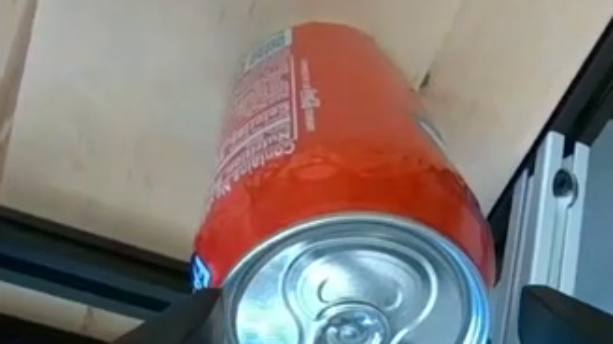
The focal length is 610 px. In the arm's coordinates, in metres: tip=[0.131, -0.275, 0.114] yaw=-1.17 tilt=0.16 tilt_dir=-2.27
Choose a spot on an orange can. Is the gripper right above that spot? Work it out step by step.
Orange can: at (337, 150)
Where the gripper would land: (375, 306)
Offset right in the image ≈ -0.005 m
Offset up in the image ≈ 0.024 m
Image right, in the arm's axes = (cos(yaw), sin(yaw)) = (cos(-1.17), sin(-1.17)) = (0.390, -0.921)
Image up, in the arm's axes = (-sin(yaw), cos(yaw)) = (0.921, 0.390)
Move = offset right × image right + offset up × image up = -0.005 × (0.390, -0.921) + 0.024 × (0.921, 0.390) = (0.020, 0.014) m
Target = tip + move = (0.131, -0.275) + (0.020, 0.014) = (0.151, -0.261) m
Distance to move = √(0.020² + 0.014²) = 0.024 m
Lined up (within 0.02 m)? 0.024 ≥ 0.02, so no
